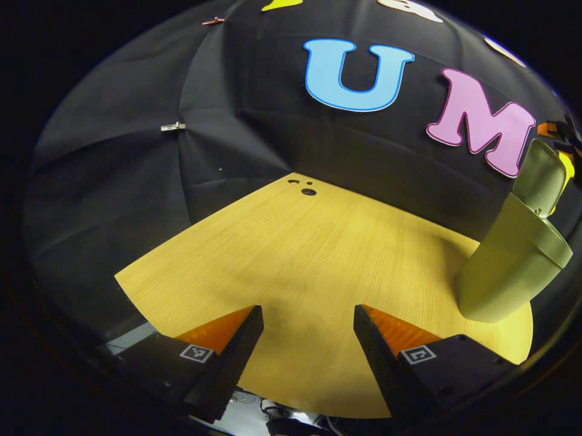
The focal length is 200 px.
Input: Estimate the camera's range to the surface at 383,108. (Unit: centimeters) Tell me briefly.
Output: 42.9 cm from the camera.
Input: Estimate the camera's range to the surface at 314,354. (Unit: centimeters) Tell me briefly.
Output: 21.5 cm from the camera.
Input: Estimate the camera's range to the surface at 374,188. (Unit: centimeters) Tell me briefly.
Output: 62.6 cm from the camera.
